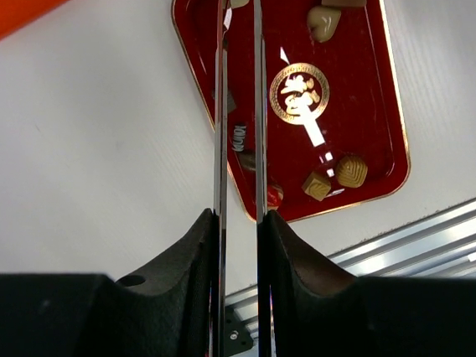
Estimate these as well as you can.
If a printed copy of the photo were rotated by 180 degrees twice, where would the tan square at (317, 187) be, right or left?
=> Right
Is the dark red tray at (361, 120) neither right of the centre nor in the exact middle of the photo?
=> No
